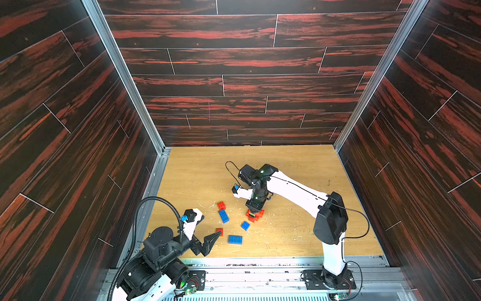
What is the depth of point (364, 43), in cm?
77.5
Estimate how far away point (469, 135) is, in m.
0.531
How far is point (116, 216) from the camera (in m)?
0.826
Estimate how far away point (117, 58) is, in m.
0.798
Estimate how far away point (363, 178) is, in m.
0.991
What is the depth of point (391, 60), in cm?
81.0
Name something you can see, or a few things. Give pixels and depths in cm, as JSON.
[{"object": "small blue lego brick", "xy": [245, 225], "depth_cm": 88.4}, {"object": "aluminium front rail", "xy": [229, 278], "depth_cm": 76.6}, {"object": "black corrugated left hose", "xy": [112, 290], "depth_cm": 46.5}]
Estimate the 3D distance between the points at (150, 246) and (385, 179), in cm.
97.7
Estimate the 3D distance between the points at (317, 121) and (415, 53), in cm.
47.5
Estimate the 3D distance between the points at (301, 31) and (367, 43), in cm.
29.6
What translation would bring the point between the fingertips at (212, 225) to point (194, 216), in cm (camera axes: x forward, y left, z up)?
-10.2, 4.0, 5.8
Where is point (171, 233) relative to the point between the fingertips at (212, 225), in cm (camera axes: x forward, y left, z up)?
-16.1, 8.8, 2.8
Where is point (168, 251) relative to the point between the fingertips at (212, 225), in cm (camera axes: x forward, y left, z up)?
-15.8, 9.8, -2.3
